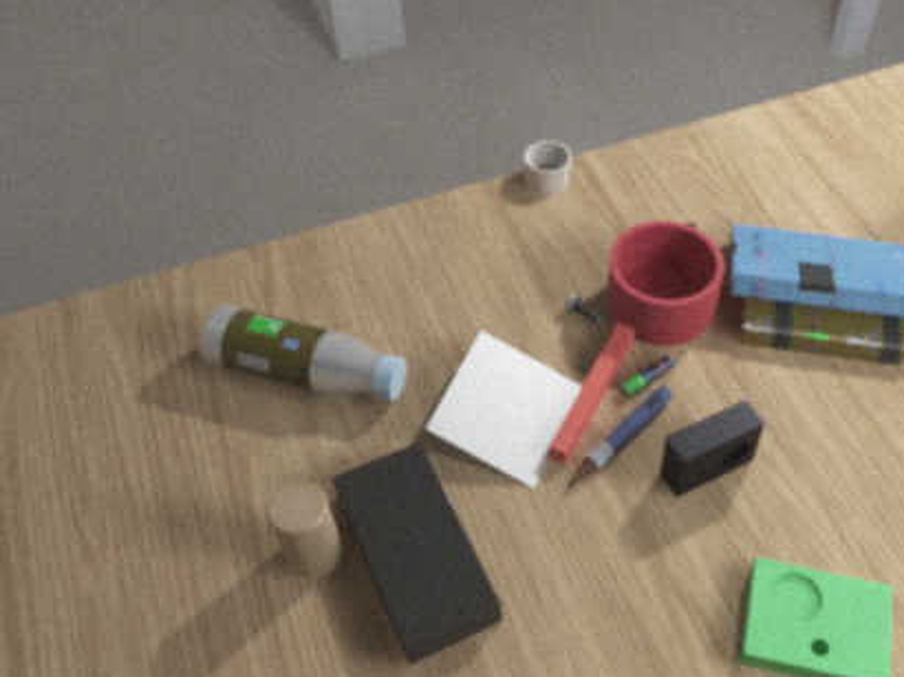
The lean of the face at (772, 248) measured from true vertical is 70°.
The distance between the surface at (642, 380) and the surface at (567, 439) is 7.7 centimetres.
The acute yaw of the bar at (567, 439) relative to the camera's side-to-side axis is 61°.
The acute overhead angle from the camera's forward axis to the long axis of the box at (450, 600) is 19°.
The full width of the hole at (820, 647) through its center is 1.1 centimetres.
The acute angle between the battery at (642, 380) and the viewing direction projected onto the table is 61°.
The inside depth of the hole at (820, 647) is 1.0 centimetres.
